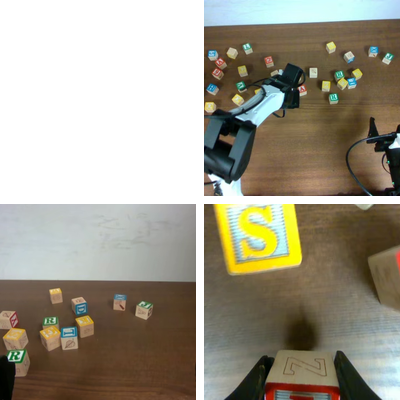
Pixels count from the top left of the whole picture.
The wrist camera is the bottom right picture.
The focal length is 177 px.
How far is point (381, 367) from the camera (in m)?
0.113
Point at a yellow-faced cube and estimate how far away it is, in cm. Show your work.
Location: (257, 237)
Edge pixels: (221, 240), (298, 229)
Size in pixels = sqrt((298 - 221)^2 + (240 - 229)^2) = 78 px
Physical size ≈ 3.2 cm
Depth = focal length * physical size / size in pixels = 177 * 3.2 / 78 = 7.3 cm
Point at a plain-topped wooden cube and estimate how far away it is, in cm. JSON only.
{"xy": [301, 366], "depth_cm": 8.2}
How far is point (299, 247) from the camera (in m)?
0.072
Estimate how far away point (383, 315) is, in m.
0.107
